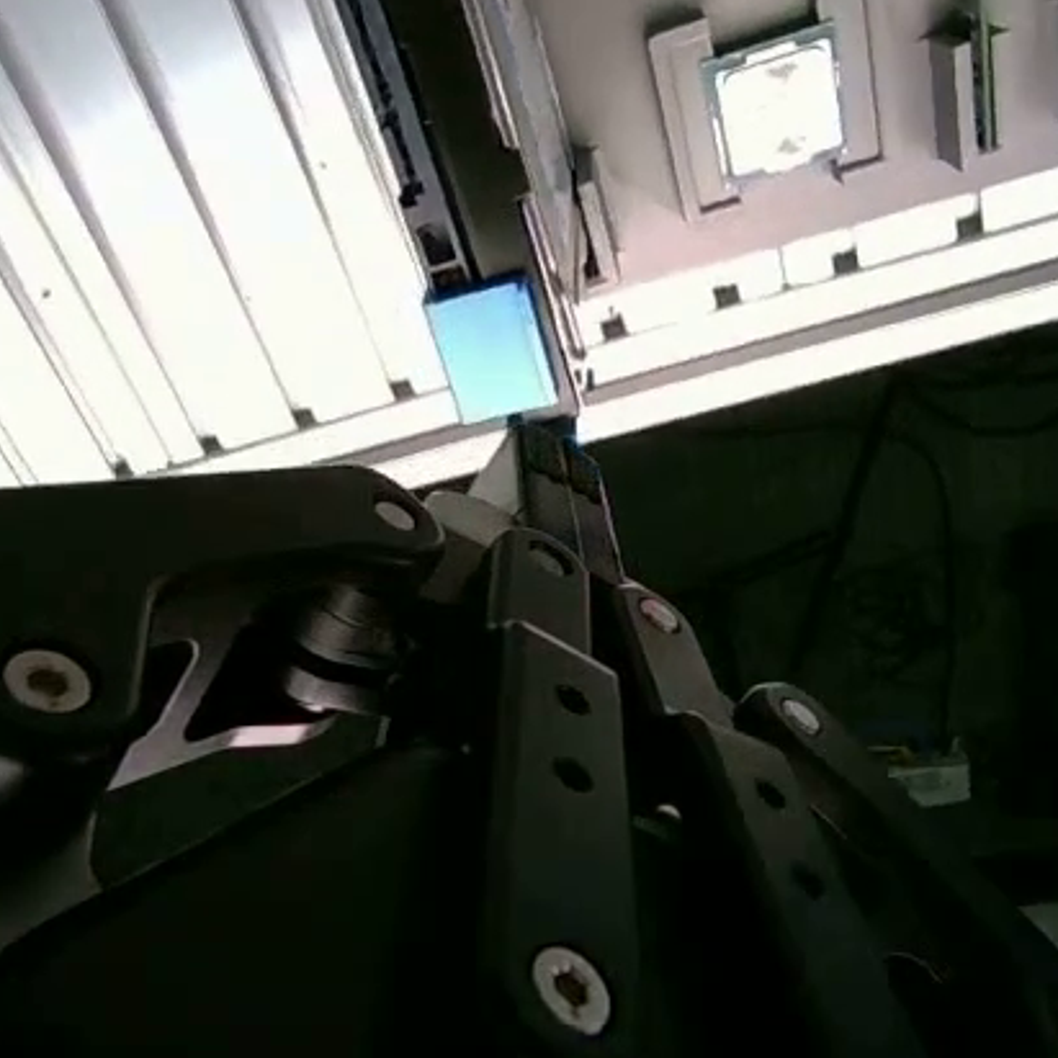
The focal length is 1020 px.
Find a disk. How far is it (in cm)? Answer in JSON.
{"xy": [490, 346], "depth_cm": 19.7}
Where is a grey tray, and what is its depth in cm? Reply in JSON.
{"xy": [858, 209], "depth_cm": 32.1}
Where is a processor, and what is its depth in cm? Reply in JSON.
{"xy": [778, 104], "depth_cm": 29.5}
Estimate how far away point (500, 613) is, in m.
0.107
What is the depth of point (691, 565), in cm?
138.1
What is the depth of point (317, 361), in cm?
37.1
